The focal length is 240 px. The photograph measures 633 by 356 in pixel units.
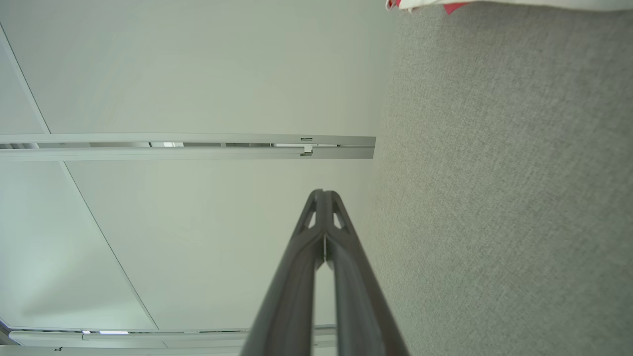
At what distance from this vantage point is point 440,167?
0.216 meters

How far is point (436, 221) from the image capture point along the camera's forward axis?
0.224 meters

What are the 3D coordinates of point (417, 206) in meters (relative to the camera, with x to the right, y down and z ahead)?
(0.111, 0.033, 0.262)

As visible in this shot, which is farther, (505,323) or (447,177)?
(447,177)

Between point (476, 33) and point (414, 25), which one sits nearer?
point (476, 33)

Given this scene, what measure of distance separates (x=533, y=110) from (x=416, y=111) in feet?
0.456

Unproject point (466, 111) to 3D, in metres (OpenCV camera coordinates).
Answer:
(0.115, -0.049, 0.182)

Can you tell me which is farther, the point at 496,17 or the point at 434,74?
the point at 434,74

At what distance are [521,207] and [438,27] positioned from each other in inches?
6.88

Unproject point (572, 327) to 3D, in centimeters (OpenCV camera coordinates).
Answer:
(12.5, 7.3, 10.9)

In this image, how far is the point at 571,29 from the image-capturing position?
0.351 ft

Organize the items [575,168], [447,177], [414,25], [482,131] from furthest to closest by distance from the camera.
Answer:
1. [414,25]
2. [447,177]
3. [482,131]
4. [575,168]

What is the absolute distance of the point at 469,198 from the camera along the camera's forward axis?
0.180 metres

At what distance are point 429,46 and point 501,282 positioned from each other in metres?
0.212

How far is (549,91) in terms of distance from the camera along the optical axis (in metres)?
0.120

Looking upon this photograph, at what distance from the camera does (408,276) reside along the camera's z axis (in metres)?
0.284

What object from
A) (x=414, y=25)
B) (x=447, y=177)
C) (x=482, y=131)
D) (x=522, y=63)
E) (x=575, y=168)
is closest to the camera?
(x=575, y=168)

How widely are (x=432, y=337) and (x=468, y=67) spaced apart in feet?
0.808

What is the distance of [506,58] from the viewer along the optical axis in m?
0.145

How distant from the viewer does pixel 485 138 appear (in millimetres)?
164

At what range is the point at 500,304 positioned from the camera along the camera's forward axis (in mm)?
153

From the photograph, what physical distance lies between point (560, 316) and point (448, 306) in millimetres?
100
